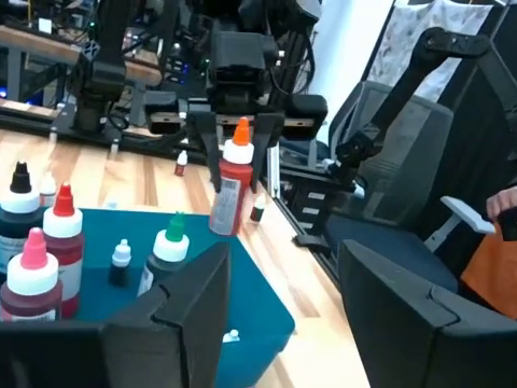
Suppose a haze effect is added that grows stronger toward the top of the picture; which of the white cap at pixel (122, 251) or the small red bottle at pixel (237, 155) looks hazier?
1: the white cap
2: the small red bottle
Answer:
2: the small red bottle
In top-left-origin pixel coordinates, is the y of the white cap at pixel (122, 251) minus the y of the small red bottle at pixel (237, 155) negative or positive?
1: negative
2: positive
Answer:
2: positive
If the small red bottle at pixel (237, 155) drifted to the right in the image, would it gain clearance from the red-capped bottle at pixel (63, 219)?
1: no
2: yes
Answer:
2: yes
